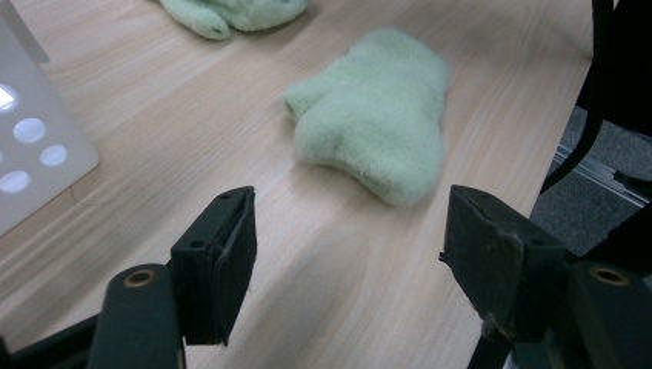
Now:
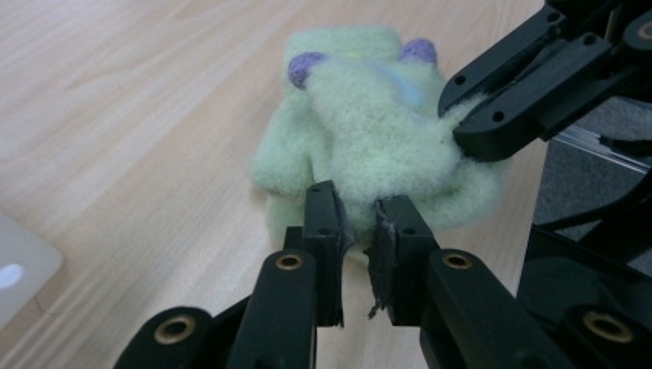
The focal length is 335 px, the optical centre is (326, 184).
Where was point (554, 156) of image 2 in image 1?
[566, 184]
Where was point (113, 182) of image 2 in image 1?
[150, 103]
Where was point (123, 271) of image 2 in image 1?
[151, 179]
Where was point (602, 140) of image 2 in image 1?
[616, 176]
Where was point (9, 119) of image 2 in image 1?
[64, 36]
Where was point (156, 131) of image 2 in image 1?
[195, 67]
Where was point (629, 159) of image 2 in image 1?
[642, 198]
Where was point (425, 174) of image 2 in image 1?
moved
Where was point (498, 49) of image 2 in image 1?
moved
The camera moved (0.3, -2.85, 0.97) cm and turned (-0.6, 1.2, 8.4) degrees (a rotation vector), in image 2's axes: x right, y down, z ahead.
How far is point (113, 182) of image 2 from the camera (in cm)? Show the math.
Match in image 1: (150, 103)
Lens distortion: small
Corrected for the turn = (150, 103) rotated by (0.6, -1.2, -8.4) degrees = (130, 126)
Shift in y = 126 - 182 = -56 px
Pixels from centre = 126 - 184 = -58 px
Depth = (focal length · move down - pixels from centre · move ahead) / shift = (335 · (-2.85) - (-58) · 0.97) / (-56) = (-954.75 - (-56.26)) / (-56) = -898.49 / (-56) = 16.0 cm
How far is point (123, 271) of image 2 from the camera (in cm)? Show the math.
Match in image 1: (151, 179)
Lens distortion: small
Corrected for the turn = (151, 179) rotated by (0.6, -1.2, -8.4) degrees = (143, 202)
Shift in y = 202 - 271 = -69 px
Pixels from centre = 202 - 184 = 18 px
Depth = (focal length · move down - pixels from centre · move ahead) / shift = (335 · (-2.85) - 18 · 0.97) / (-69) = (-954.75 - 17.46) / (-69) = -972.21 / (-69) = 14.1 cm
